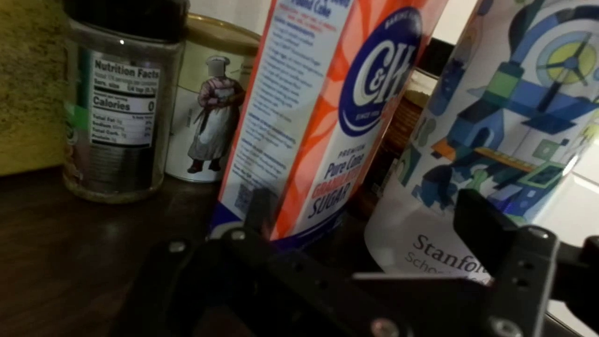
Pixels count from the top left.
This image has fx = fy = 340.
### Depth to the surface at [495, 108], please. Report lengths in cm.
14.8 centimetres

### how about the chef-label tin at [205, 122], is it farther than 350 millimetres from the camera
nope

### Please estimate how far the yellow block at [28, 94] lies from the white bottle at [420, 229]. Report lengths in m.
0.214 metres

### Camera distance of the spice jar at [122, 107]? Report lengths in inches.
6.8 inches

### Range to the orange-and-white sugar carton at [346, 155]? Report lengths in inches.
7.2 inches

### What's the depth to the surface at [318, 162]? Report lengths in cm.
16.0 centimetres

